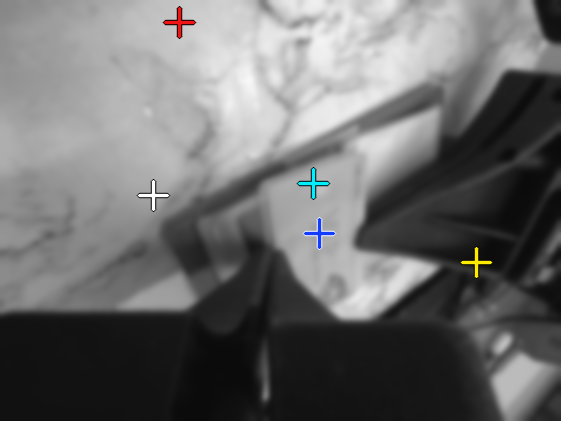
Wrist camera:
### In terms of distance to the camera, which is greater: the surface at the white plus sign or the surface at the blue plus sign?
the surface at the blue plus sign

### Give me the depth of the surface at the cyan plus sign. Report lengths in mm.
150 millimeters

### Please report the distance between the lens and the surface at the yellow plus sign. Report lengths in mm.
184 millimeters

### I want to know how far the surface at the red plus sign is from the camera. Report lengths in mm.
103 millimeters

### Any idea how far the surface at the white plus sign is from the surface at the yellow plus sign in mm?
166 millimeters

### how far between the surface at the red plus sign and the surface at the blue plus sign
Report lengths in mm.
104 millimeters

